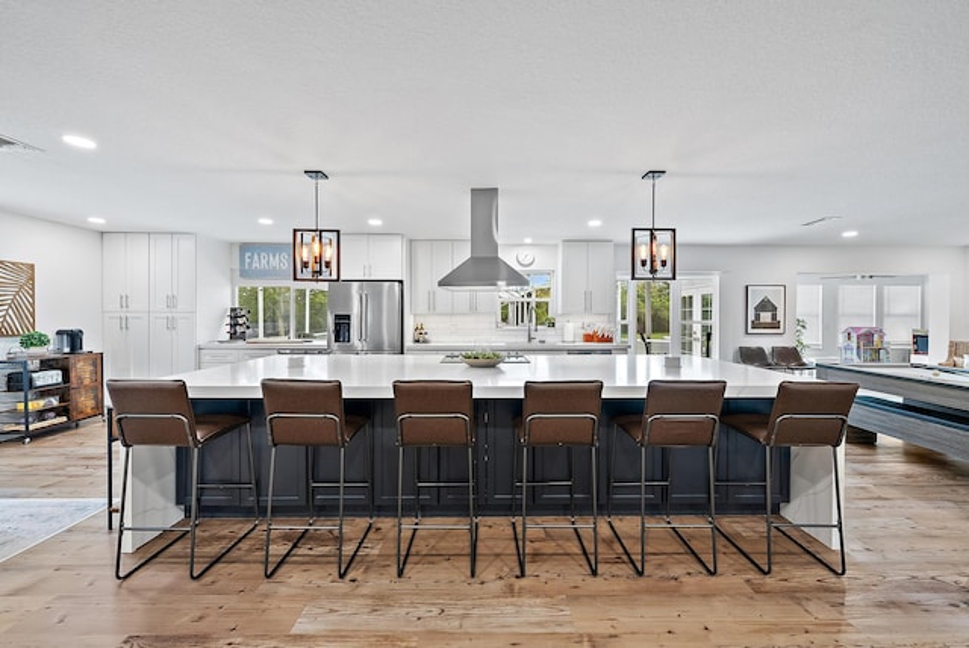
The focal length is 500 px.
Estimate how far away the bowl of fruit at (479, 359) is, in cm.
359.4
